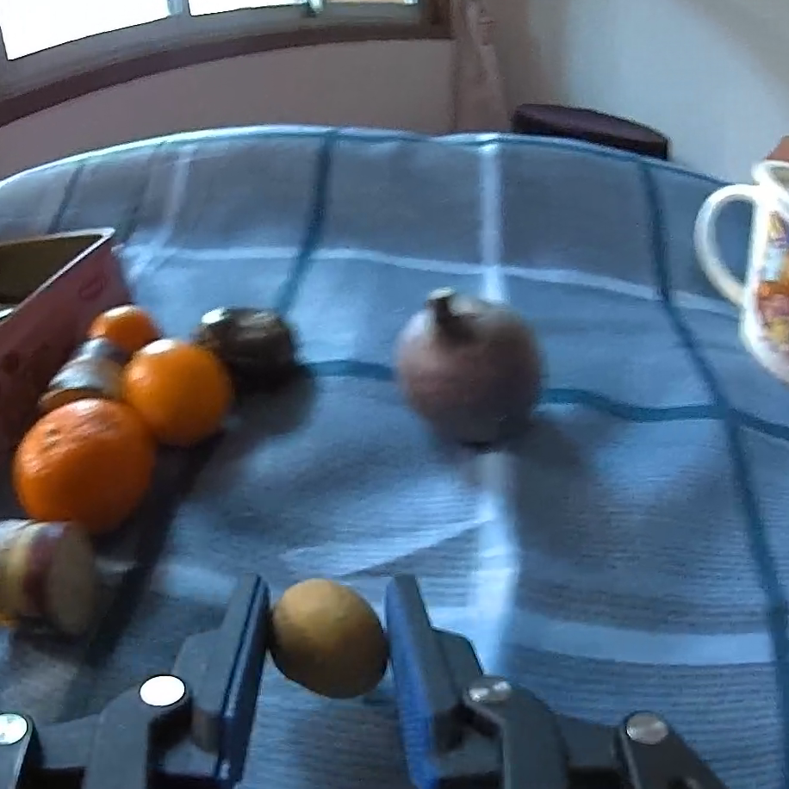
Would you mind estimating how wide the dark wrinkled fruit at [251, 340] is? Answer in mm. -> About 34 mm across.
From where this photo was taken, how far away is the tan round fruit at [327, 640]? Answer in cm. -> Its depth is about 10.5 cm.
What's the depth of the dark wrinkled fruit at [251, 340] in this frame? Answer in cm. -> Roughly 19.4 cm from the viewpoint.
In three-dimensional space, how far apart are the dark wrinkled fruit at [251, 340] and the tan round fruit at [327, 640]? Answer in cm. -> About 12.4 cm apart.
